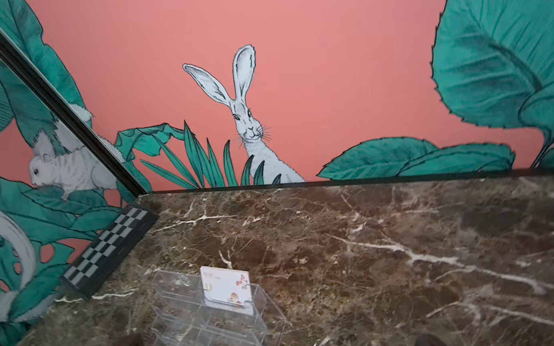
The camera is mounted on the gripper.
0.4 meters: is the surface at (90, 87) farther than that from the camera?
Yes.

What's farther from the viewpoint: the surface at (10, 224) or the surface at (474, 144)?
surface at (10, 224)

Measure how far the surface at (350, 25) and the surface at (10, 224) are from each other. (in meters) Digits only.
0.859

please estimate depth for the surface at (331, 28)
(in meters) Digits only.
0.422

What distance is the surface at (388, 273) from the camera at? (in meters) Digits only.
0.384

